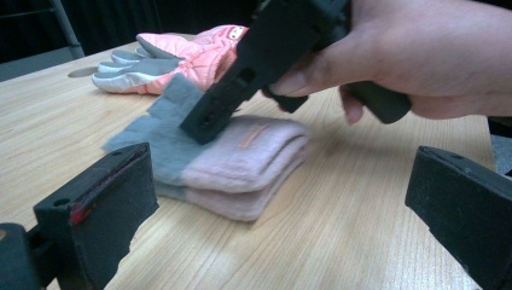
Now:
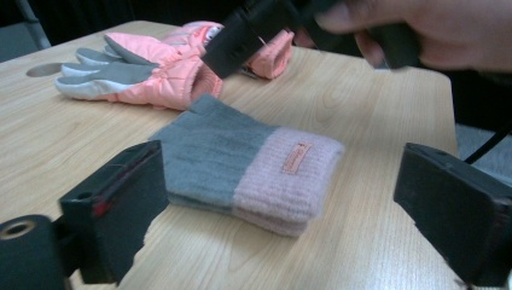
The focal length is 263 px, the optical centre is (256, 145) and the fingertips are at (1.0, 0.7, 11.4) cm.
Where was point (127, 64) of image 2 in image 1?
[156, 59]
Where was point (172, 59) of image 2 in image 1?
[197, 54]
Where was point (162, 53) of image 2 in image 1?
[188, 49]
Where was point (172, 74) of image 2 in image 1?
[196, 63]
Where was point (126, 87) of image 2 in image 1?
[154, 78]
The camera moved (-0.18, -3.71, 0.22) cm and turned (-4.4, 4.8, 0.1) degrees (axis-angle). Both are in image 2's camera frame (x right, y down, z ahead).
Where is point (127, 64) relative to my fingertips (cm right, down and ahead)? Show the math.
Match in image 1: (156, 59)
Lens distortion: small
Corrected for the turn = (156, 59) rotated by (4.4, -4.8, -0.1) degrees = (126, 32)
Parallax in y = 32 - 64 = -32 px
Pixels from centre = 32 - 145 = -113 px
Depth = (focal length * move down - pixels from centre * move ahead) / parallax = (263 * (-3.71) - (-113) * 0.22) / (-32) = (-975.73 - (-24.86)) / (-32) = -950.87 / (-32) = 29.7 cm
Right of the camera = (x - centre x) * depth / focal length = (127 - 256) * 29.7 / 263 = -14.6 cm
Down from the camera = (y - centre y) * depth / focal length = (64 - 145) * 29.7 / 263 = -9.1 cm
From the fingertips = (right, down, depth) - fingertips = (-14.6, -9.1, 29.7) - (1.0, 0.7, 11.4) = (-15.6, -9.8, 18.3) cm
Is that point where the fingertips would close? no
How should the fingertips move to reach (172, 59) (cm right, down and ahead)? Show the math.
Match in image 1: (197, 54)
Lens distortion: small
Corrected for the turn = (197, 54) rotated by (4.4, -4.8, -0.1) degrees = (171, 28)
Parallax in y = 28 - 59 = -31 px
Pixels from centre = 28 - 145 = -117 px
Depth = (focal length * move down - pixels from centre * move ahead) / parallax = (263 * (-3.71) - (-117) * 0.22) / (-31) = (-975.73 - (-25.74)) / (-31) = -949.99 / (-31) = 30.6 cm
Right of the camera = (x - centre x) * depth / focal length = (172 - 256) * 30.6 / 263 = -9.8 cm
Down from the camera = (y - centre y) * depth / focal length = (59 - 145) * 30.6 / 263 = -10.0 cm
From the fingertips = (right, down, depth) - fingertips = (-9.8, -10.0, 30.6) - (1.0, 0.7, 11.4) = (-10.8, -10.7, 19.2) cm
Is that point where the fingertips would close? no
